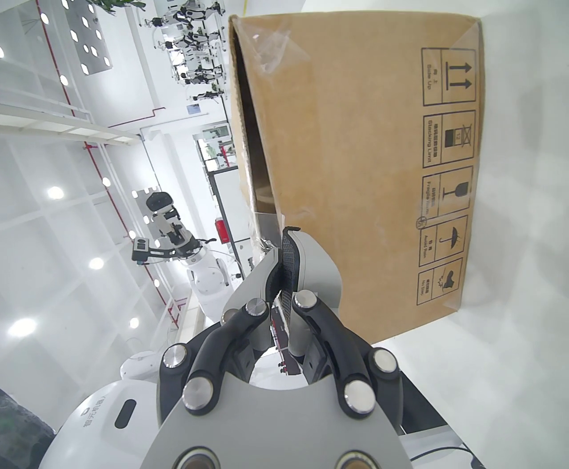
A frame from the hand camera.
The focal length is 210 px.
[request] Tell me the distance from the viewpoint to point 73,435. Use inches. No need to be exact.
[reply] Approx. 14 in.
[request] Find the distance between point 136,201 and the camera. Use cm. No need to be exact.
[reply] Approx. 568 cm.
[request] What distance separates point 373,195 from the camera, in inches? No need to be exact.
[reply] Approx. 6 in.
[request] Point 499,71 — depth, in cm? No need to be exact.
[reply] Approx. 13 cm.
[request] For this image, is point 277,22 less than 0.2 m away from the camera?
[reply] Yes.
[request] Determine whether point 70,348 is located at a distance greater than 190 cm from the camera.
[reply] Yes.
